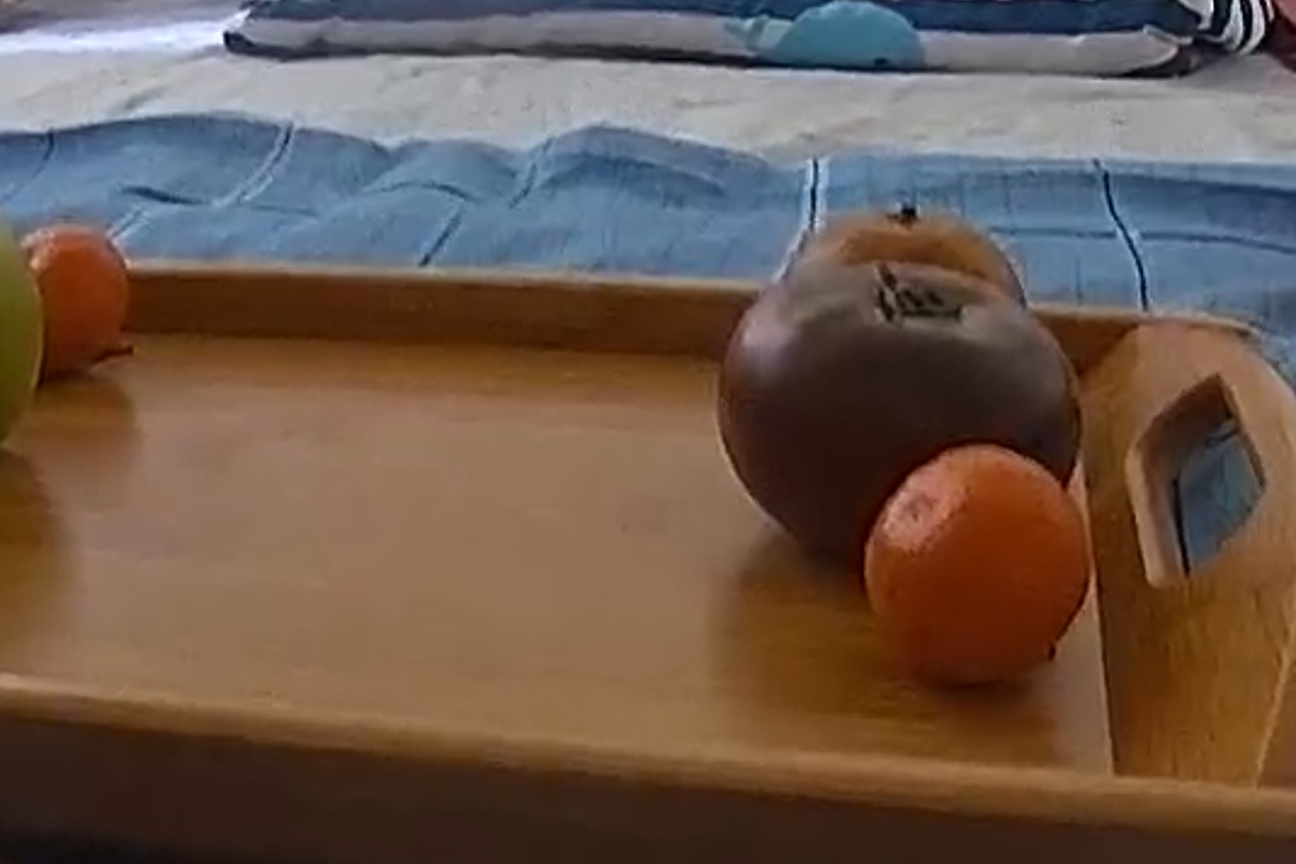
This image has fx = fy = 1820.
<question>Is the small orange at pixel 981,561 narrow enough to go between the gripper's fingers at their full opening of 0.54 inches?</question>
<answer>No.</answer>
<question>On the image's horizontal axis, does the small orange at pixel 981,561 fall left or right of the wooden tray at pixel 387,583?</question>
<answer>Right.</answer>
